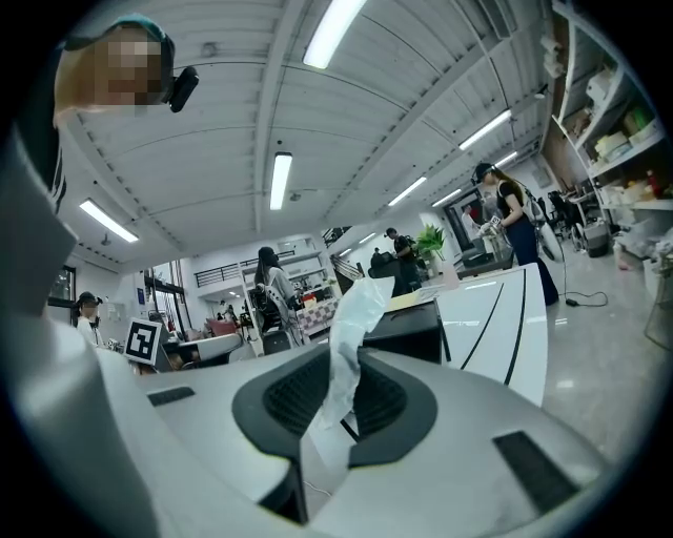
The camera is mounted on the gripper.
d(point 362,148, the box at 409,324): 2.98 metres.
